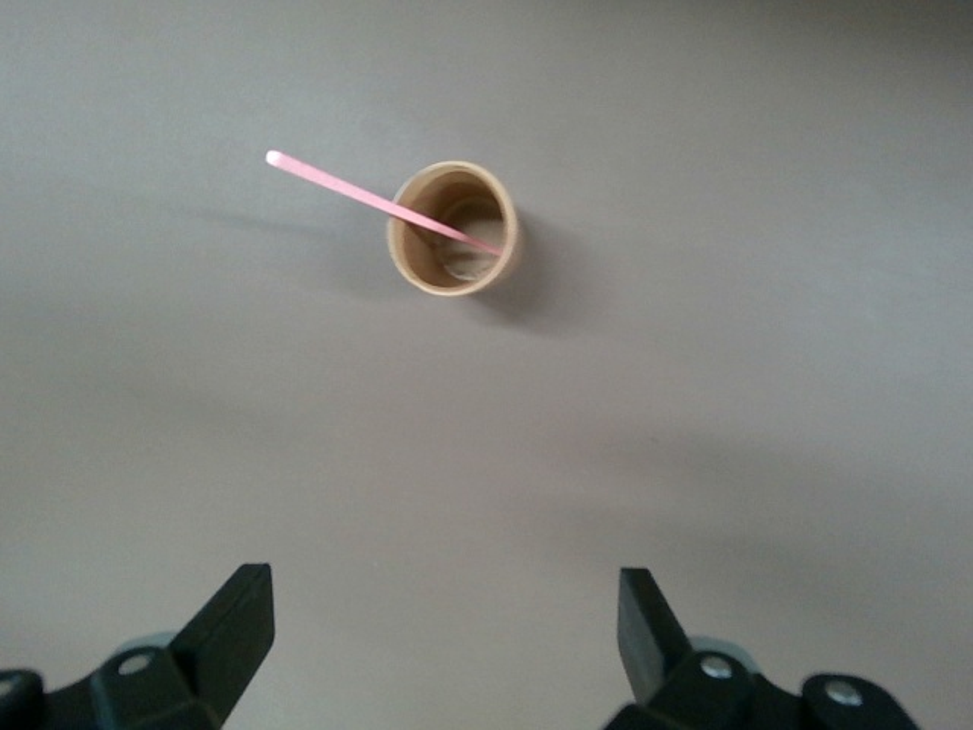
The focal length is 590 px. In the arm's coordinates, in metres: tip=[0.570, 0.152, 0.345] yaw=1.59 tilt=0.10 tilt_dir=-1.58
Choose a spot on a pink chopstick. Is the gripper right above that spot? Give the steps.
Pink chopstick: at (400, 213)
Where the gripper would land: (514, 391)
Gap right in the image: about -0.060 m
Gap up in the image: about 0.131 m
Image right, in the arm's axes = (cos(yaw), sin(yaw)) = (cos(1.59), sin(1.59)) = (-0.019, 1.000)
Image up, in the arm's axes = (-sin(yaw), cos(yaw)) = (-1.000, -0.019)
Move = gap right * image right + gap up * image up = -0.060 * (-0.019, 1.000) + 0.131 * (-1.000, -0.019) = (-0.130, -0.062) m
Target = tip + move = (0.570, 0.152) + (-0.130, -0.062) = (0.440, 0.090) m
Length of the move = sqrt((-0.130)^2 + (-0.062)^2) = 0.144 m
Lined up (within 0.02 m)? 0.144 >= 0.02, so no
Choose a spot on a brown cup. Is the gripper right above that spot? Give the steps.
Brown cup: at (458, 193)
Where the gripper would land: (514, 391)
Gap right in the image: about -0.037 m
Gap up in the image: about 0.156 m
Image right, in the arm's axes = (cos(yaw), sin(yaw)) = (cos(1.59), sin(1.59)) = (-0.019, 1.000)
Image up, in the arm's axes = (-sin(yaw), cos(yaw)) = (-1.000, -0.019)
Move = gap right * image right + gap up * image up = -0.037 * (-0.019, 1.000) + 0.156 * (-1.000, -0.019) = (-0.155, -0.040) m
Target = tip + move = (0.570, 0.152) + (-0.155, -0.040) = (0.415, 0.112) m
Length of the move = sqrt((-0.155)^2 + (-0.040)^2) = 0.160 m
Lined up (within 0.02 m)? 0.160 >= 0.02, so no
